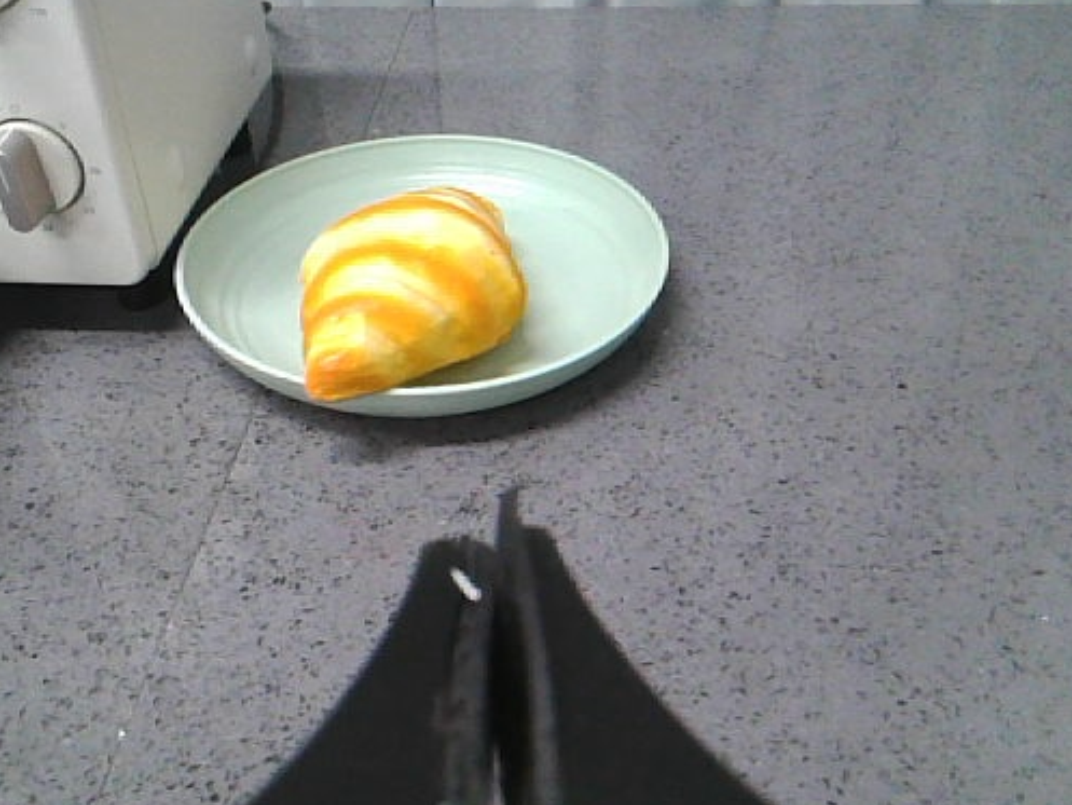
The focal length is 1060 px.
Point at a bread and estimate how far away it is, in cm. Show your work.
Position in the image: (413, 281)
Edge pixels: (300, 322), (511, 252)
Apparent span = √((511 - 300)² + (322 - 252)²) = 222 px
True span ≈ 7.8 cm
Distance = focal length × true span / apparent span = 1060 × 7.8 / 222 = 37.2 cm
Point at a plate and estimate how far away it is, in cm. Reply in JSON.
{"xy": [589, 238], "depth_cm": 45.7}
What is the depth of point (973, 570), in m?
0.32
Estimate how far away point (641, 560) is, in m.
0.33
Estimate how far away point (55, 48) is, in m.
0.35
